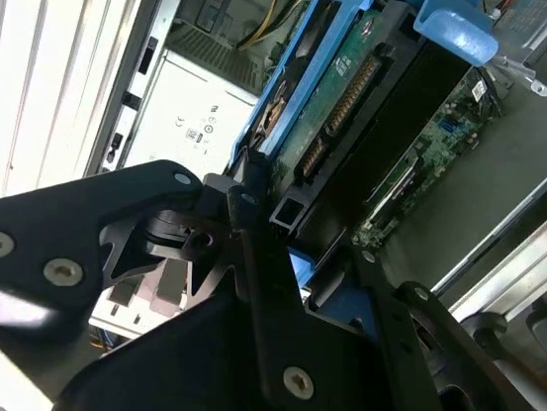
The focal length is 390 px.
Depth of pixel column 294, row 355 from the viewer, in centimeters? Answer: 6.8 centimeters
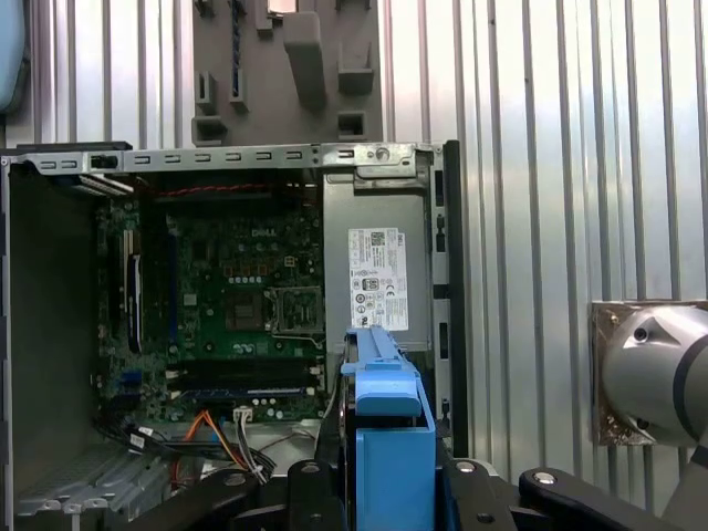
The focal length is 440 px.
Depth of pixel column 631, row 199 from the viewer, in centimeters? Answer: 49.7 centimeters
